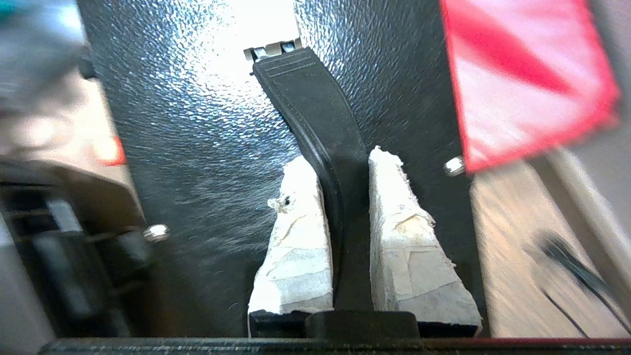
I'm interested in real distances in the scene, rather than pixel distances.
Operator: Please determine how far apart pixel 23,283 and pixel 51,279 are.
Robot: 2.0 centimeters
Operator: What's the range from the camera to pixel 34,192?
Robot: 34.2 centimeters
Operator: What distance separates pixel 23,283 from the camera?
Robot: 29.6 centimeters
